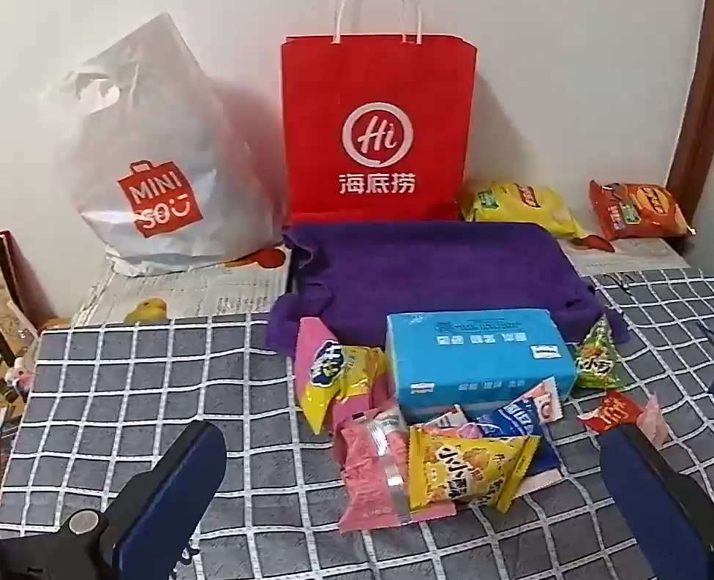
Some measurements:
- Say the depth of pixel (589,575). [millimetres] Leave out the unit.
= 242
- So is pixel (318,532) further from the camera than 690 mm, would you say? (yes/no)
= no
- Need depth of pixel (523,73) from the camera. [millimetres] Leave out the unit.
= 583
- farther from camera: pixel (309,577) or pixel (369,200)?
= pixel (369,200)
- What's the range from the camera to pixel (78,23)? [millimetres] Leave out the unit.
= 473
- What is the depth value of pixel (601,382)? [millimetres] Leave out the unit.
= 374
